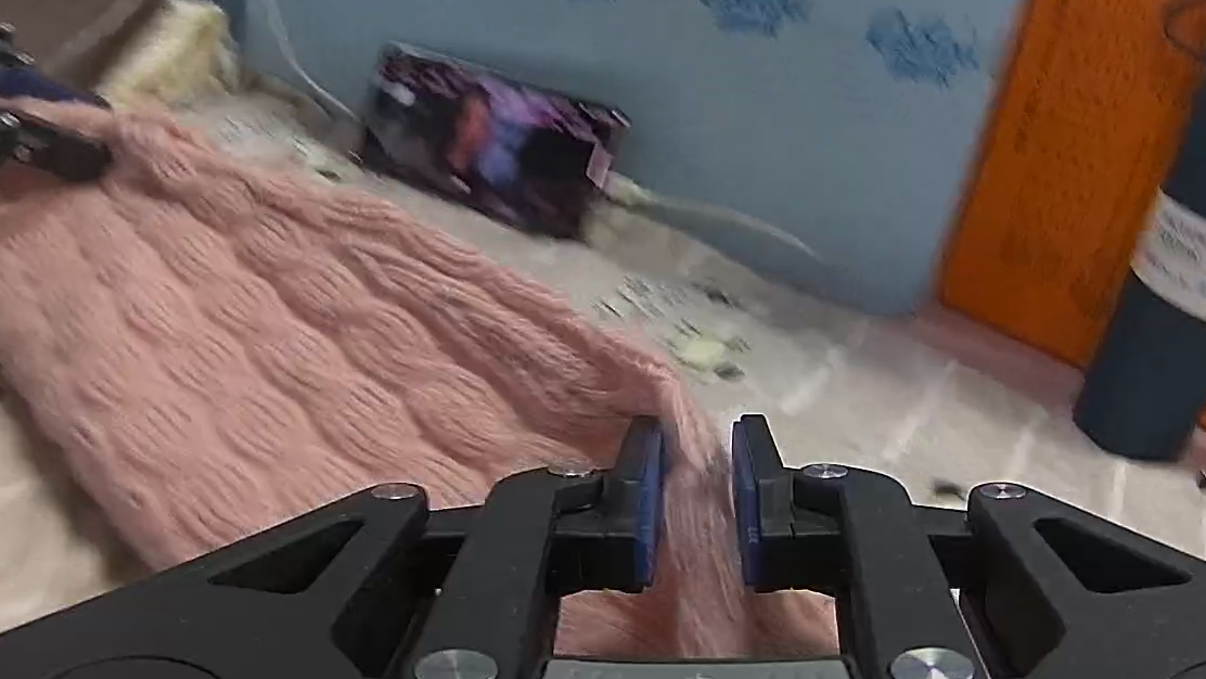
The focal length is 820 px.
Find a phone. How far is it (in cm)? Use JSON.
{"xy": [523, 153], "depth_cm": 41.7}
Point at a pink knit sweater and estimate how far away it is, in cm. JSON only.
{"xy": [233, 344], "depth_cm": 17.0}
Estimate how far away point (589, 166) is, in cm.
40.7
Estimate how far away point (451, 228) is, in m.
0.39
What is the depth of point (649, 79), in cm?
41.5
